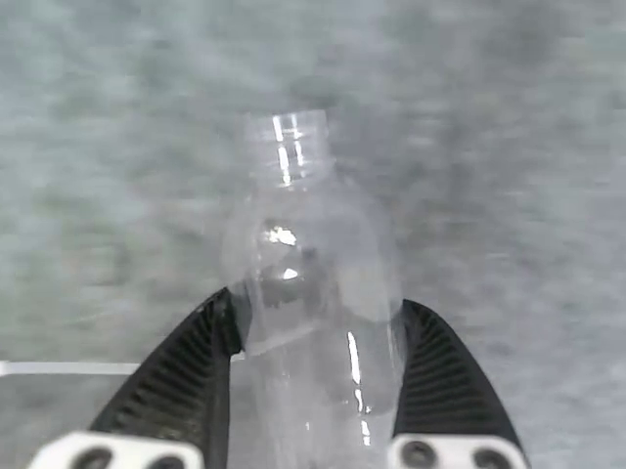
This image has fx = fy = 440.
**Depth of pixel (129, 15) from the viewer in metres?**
approx. 0.110 m

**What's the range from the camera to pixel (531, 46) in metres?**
approx. 0.129 m

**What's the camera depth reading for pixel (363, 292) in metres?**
approx. 0.128 m

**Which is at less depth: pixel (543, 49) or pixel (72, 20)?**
pixel (72, 20)

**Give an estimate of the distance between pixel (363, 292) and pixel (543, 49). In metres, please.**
approx. 0.089 m

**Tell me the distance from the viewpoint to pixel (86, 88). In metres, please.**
approx. 0.110 m

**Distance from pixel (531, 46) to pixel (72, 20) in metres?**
approx. 0.124 m

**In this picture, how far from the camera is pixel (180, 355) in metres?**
approx. 0.100 m

